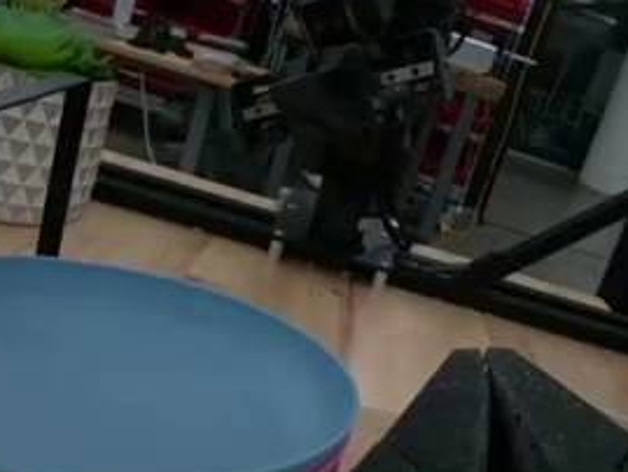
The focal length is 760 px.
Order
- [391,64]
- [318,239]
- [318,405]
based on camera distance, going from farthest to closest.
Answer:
[318,239], [391,64], [318,405]

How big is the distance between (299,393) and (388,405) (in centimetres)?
21.3

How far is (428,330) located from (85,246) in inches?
11.81

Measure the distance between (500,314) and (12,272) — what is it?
1.774 ft

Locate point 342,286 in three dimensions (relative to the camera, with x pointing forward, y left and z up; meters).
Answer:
(0.726, -0.029, -0.048)

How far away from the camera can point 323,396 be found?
0.32 metres

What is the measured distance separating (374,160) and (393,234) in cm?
9.7

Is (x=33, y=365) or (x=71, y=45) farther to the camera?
(x=71, y=45)

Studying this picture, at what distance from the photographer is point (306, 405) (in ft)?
1.03

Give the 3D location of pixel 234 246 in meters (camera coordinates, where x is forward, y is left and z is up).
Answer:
(0.749, 0.073, -0.011)

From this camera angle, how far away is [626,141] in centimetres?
446.8

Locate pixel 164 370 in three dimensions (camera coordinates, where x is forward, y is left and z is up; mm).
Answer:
(338, 63, -58)

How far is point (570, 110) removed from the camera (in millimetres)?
4509

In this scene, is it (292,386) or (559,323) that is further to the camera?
(559,323)

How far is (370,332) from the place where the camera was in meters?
0.64

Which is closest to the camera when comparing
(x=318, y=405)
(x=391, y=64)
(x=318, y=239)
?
(x=318, y=405)

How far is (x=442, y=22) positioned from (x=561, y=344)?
352 millimetres

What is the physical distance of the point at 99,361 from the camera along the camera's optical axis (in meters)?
0.33

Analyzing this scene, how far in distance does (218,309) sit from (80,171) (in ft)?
1.17

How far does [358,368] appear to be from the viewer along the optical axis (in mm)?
568

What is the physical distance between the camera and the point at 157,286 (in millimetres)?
377

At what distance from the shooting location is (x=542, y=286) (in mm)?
858

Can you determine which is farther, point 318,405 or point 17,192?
point 17,192
